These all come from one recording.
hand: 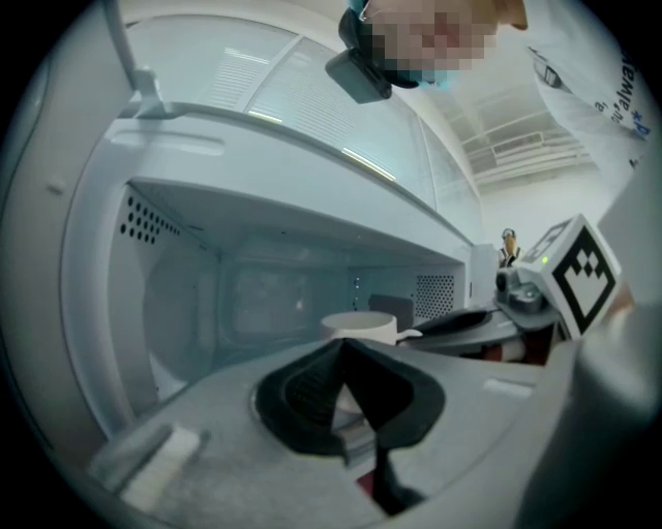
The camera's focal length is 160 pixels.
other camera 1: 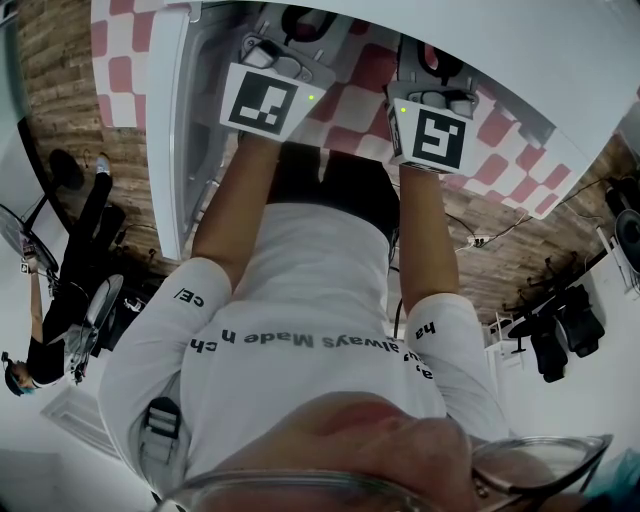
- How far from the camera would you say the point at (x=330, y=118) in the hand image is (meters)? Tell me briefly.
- About 0.587 m.
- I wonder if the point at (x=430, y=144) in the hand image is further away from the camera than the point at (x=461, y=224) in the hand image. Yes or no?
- No.
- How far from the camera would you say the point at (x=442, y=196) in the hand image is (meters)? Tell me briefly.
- The camera is 1.162 m from the point at (x=442, y=196) in the hand image.
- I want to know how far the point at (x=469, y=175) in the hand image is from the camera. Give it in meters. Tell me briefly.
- It's roughly 2.137 m from the lens.
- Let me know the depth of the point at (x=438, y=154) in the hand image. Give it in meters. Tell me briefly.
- About 1.294 m from the camera.
